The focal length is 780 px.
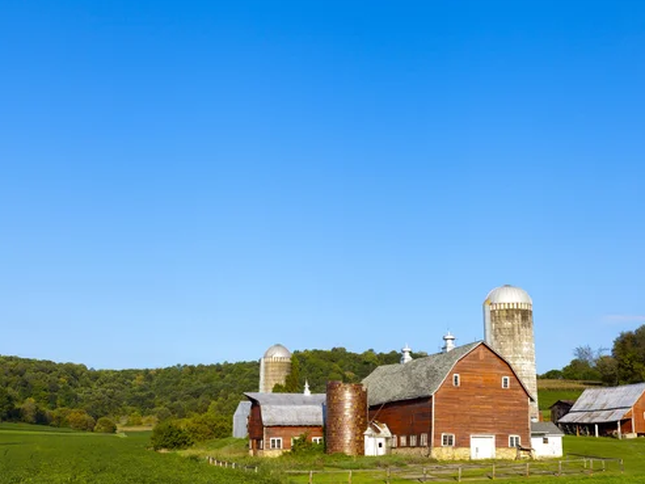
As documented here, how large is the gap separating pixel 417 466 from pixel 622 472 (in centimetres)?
1060

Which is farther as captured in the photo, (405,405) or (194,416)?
(194,416)

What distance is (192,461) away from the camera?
49125 mm

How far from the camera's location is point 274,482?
3260 centimetres

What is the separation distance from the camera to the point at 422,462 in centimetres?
4665

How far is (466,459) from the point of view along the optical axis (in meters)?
50.6

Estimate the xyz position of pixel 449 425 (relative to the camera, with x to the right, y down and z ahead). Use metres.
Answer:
(8.30, 12.06, 51.32)

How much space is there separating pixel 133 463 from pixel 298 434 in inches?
635

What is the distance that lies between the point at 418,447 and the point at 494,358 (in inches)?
317

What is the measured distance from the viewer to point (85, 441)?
3065 inches

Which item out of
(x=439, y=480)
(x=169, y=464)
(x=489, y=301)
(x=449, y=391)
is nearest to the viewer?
(x=439, y=480)

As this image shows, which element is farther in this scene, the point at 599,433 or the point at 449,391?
the point at 599,433

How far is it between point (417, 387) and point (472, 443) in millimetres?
5368

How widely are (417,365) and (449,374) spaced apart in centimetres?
673

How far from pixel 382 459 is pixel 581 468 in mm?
11721

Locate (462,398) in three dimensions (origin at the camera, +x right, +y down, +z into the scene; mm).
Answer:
(9320, 10427, 52162)

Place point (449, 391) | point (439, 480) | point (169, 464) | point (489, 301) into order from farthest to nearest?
1. point (489, 301)
2. point (449, 391)
3. point (169, 464)
4. point (439, 480)

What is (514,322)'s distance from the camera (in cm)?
6703

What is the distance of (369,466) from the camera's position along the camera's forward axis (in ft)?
145

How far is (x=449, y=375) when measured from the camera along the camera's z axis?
171ft

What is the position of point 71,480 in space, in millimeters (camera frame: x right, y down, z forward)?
(-10899, 10374, 34316)

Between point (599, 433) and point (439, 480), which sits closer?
point (439, 480)

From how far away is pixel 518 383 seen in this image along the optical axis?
53825 millimetres
